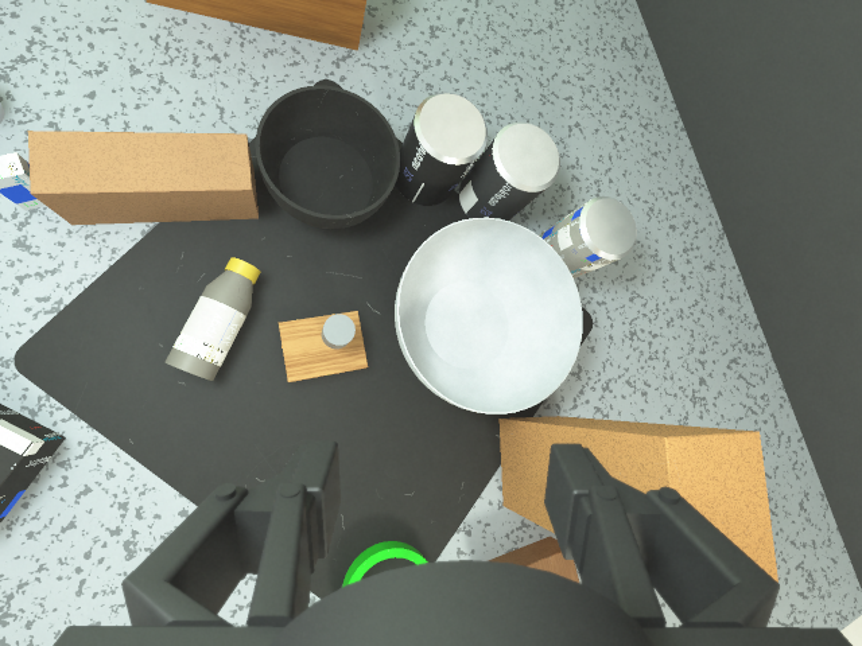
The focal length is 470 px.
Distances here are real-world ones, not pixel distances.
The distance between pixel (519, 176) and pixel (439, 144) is 8.3 cm.
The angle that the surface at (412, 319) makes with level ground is 41 deg.
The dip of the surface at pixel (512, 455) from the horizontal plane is 90 deg.
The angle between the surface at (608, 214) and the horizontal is 0 deg.
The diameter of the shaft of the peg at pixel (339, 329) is 3.0 cm.
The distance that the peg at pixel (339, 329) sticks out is 3.7 cm.
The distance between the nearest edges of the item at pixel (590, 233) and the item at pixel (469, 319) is 0.8 cm.
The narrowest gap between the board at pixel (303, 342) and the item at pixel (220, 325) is 3.0 cm.
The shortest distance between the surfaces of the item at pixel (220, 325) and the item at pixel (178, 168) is 4.8 cm.
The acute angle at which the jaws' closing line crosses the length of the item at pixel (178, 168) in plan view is 9 deg.
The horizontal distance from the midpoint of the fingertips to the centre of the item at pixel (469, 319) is 17.3 cm.
